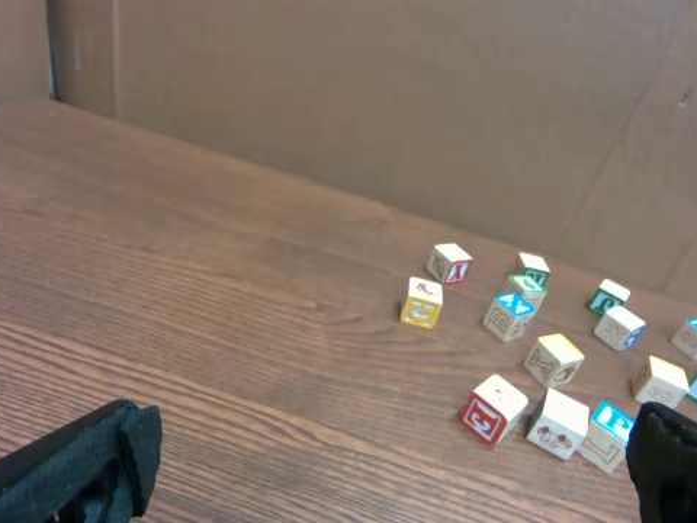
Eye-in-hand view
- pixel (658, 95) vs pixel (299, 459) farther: Pixel (658, 95).
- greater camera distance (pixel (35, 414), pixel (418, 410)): Pixel (418, 410).
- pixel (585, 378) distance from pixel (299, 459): 0.270m.
